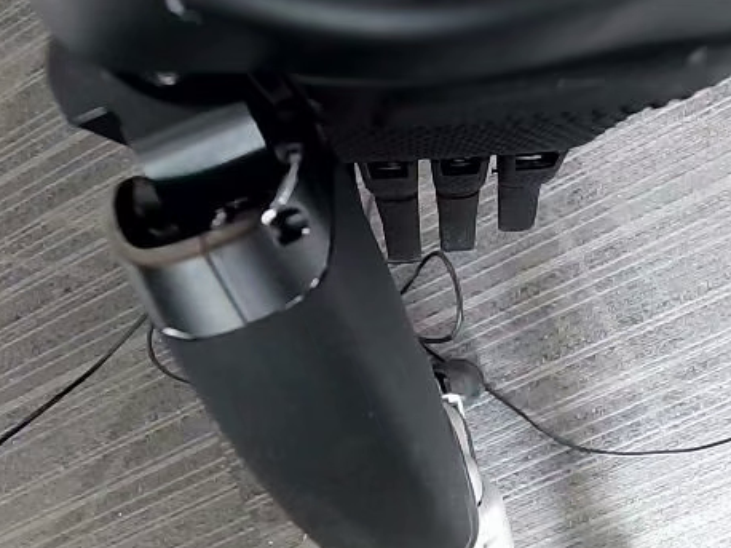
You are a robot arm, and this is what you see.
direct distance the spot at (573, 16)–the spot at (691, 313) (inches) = 23.9
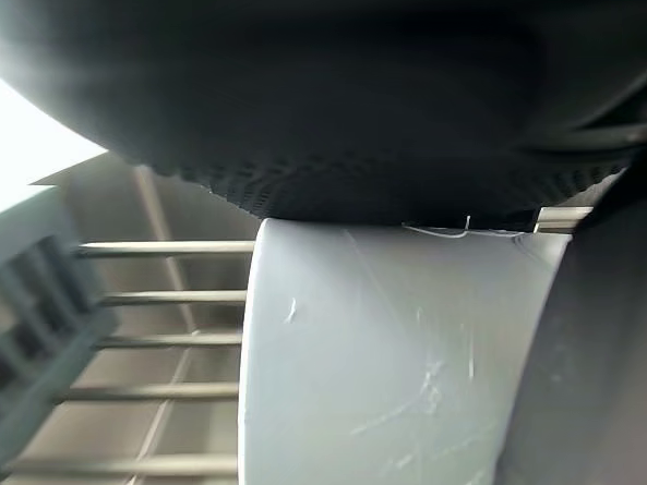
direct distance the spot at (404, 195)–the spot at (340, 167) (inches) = 0.8
